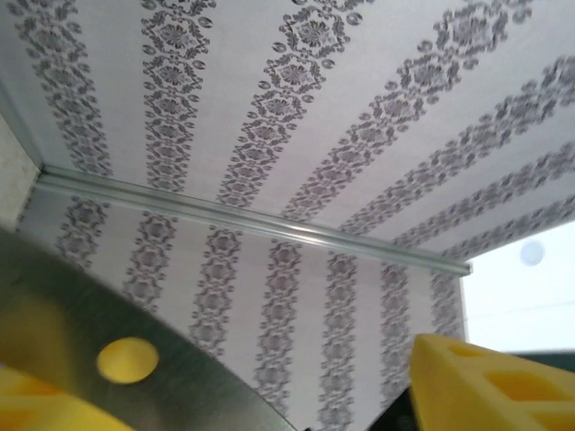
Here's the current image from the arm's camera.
how far away is the spot at x=53, y=44 from the camera in this shot
A rough figure will do.
About 40 cm.
Depth comparison between the spot at x=273, y=396 and the spot at x=520, y=75: which is farther?
The spot at x=273, y=396 is more distant.
Depth to the spot at x=59, y=89, please. A rough figure will do.
Its depth is about 47 cm.
Looking at this photo, what's the depth of the spot at x=532, y=99? A rough figure will do.
About 42 cm from the camera.
How far are the spot at x=59, y=89 and the spot at x=53, y=44 from each other? A rough figure will do.
It's about 8 cm.
